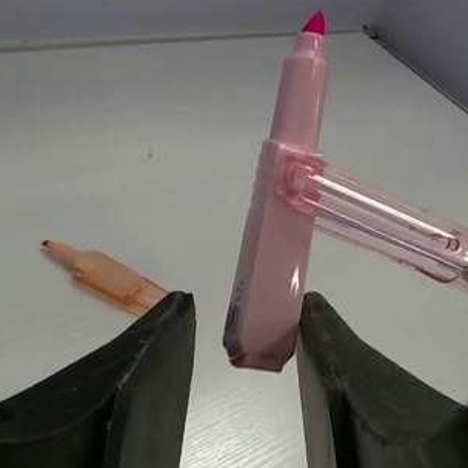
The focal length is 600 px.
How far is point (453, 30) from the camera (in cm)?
85.9
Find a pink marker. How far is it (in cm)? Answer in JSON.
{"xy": [304, 196], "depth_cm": 12.6}
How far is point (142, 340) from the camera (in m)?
0.107
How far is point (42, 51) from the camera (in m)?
0.622
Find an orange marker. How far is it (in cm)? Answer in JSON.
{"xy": [99, 273], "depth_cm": 41.4}
